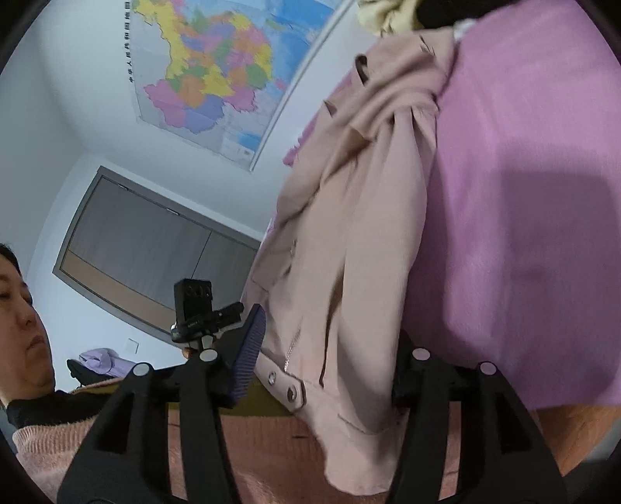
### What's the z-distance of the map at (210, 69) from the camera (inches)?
18.5

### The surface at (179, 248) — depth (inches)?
60.3

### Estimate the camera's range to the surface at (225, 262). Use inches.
64.4

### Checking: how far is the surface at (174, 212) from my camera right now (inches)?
60.3

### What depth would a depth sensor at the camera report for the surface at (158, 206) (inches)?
58.7

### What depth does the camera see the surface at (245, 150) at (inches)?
32.4

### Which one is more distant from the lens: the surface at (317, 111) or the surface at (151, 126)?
surface at (151, 126)

